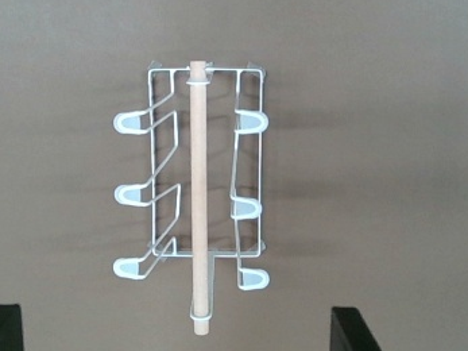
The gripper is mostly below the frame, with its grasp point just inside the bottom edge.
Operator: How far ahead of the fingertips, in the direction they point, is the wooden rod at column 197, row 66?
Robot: 28.2cm
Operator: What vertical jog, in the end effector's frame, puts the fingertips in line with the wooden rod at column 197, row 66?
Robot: up 9.9cm
